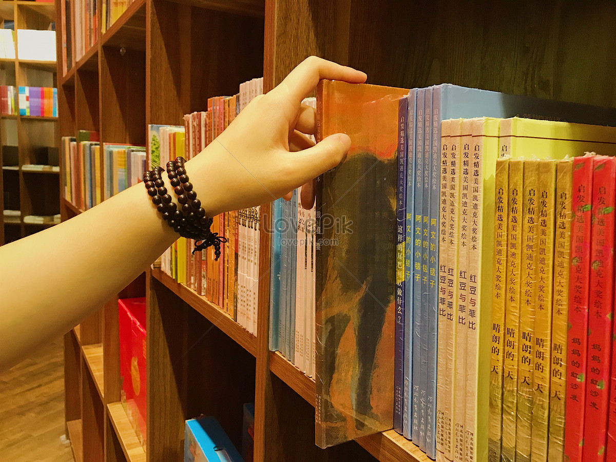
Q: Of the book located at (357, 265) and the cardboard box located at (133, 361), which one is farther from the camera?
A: cardboard box
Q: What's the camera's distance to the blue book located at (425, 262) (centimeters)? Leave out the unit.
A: 56.8
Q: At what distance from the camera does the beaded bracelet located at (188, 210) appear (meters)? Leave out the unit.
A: 0.620
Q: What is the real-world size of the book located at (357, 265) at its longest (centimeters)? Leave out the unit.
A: 29.0
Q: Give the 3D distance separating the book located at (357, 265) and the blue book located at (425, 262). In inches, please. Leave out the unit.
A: 2.2
